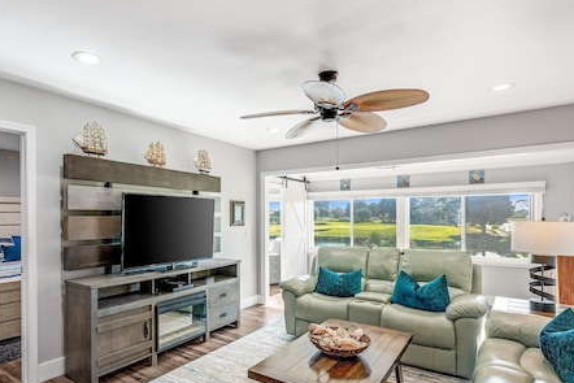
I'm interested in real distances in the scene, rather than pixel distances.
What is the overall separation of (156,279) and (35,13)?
239cm

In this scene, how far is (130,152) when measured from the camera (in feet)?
11.6

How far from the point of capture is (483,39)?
227 centimetres

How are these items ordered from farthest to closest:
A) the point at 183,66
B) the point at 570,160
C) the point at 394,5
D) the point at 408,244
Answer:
the point at 408,244 → the point at 570,160 → the point at 183,66 → the point at 394,5

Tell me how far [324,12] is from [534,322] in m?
2.50

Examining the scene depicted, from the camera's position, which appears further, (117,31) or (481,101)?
(481,101)

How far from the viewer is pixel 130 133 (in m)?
3.54

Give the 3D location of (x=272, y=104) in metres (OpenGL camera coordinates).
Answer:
(-0.16, 0.82, -3.33)

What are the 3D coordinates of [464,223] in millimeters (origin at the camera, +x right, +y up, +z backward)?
(3001, -592, -6120)

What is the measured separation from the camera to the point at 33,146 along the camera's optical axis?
270cm

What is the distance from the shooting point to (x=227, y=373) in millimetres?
2874

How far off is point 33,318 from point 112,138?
5.95 ft

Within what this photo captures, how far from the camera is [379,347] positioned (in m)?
2.43

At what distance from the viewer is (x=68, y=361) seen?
270 cm

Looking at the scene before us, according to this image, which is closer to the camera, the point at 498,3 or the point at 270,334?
the point at 498,3

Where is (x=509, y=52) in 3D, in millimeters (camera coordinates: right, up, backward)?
(1439, 894, -2461)

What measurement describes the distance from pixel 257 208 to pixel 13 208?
4.03 m

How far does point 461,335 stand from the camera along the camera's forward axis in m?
2.98

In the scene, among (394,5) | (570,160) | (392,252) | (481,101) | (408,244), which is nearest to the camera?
(394,5)

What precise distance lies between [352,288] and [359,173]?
316cm

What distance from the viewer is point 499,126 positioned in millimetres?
3845

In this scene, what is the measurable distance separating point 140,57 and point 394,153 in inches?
122

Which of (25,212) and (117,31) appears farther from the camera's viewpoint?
(25,212)
